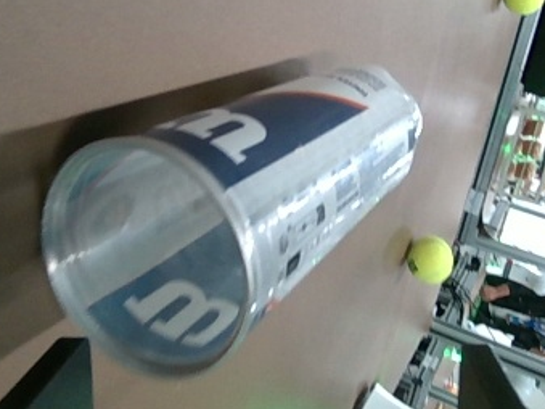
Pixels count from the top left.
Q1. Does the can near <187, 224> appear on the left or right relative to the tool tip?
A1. left

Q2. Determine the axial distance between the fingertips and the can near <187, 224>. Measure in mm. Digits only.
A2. 55

